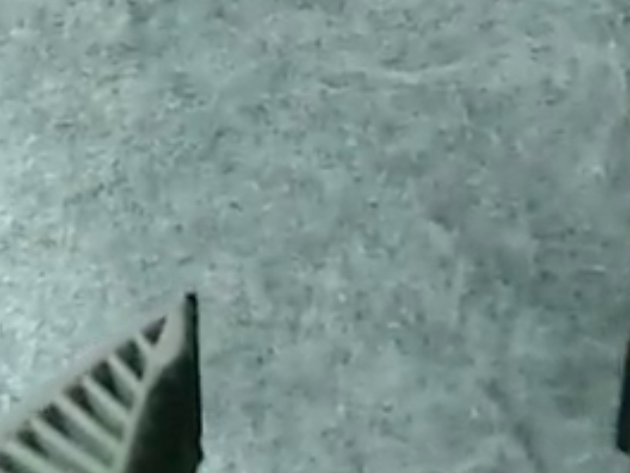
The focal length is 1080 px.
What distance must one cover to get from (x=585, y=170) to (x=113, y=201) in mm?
105

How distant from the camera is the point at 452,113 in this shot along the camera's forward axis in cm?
23.5

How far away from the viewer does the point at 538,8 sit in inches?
9.33

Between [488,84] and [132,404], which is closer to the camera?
[132,404]

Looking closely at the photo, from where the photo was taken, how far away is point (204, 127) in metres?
0.247

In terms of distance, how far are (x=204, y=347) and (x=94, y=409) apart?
0.126 meters

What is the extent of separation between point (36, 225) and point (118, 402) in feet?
0.483

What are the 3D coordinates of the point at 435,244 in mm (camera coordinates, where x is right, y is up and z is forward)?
(26, -2, 229)

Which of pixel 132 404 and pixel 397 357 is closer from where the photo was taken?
pixel 132 404

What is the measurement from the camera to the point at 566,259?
0.223 meters

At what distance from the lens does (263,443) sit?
22.7 cm

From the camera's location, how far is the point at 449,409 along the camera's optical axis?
221 mm

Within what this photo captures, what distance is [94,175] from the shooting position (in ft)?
0.817

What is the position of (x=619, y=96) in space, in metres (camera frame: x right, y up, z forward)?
(0.065, 0.030, 0.229)

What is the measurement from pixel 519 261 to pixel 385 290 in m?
0.028

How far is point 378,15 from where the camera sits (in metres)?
0.245

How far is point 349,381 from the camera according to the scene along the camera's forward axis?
226 millimetres

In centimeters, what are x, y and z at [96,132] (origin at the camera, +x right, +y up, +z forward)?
(-5.1, 2.4, 25.2)

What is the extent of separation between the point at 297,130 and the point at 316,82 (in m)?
0.012

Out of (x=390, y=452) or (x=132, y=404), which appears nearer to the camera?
(x=132, y=404)

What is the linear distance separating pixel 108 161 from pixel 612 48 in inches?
4.57
